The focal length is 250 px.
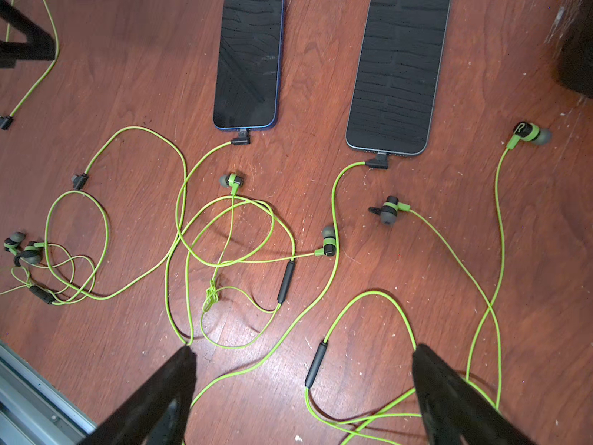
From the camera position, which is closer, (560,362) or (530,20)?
(560,362)

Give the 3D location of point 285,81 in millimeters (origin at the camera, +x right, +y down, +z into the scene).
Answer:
(-10, -133, 252)

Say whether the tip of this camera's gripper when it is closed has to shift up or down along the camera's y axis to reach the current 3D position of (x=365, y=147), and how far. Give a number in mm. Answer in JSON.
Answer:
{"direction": "up", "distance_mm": 112}

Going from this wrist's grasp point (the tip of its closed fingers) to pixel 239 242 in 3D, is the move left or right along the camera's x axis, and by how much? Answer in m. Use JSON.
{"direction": "left", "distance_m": 0.059}

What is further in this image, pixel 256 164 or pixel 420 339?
pixel 256 164

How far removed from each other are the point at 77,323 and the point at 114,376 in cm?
7.2

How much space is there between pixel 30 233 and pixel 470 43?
51.3 centimetres

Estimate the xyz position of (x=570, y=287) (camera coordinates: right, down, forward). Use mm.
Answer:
(201, 44, 176)

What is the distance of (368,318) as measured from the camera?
209 millimetres

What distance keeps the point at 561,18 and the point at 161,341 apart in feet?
1.453

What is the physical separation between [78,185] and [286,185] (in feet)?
0.821

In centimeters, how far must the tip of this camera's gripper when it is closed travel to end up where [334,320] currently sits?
12.7

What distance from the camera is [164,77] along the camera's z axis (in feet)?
0.949

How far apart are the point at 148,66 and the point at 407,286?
0.356m

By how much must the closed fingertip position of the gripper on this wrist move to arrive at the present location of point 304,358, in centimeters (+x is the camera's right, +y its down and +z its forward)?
(0.3, 6.1, 12.4)

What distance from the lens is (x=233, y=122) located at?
25.4cm

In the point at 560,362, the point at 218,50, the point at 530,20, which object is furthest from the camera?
the point at 218,50

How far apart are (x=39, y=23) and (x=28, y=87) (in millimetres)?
88

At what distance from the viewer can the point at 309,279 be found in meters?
0.225

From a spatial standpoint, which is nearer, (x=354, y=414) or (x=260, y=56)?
(x=354, y=414)

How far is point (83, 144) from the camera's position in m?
0.309

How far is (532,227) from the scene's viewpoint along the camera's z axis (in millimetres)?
185

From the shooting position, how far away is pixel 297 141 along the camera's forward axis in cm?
24.2

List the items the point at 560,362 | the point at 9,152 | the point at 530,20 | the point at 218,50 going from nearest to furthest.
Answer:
the point at 560,362
the point at 530,20
the point at 218,50
the point at 9,152

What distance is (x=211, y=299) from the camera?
0.783 feet

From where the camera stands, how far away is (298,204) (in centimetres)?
23.5

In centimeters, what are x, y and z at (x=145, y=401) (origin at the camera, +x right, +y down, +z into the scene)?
(-3.7, 4.1, 6.3)
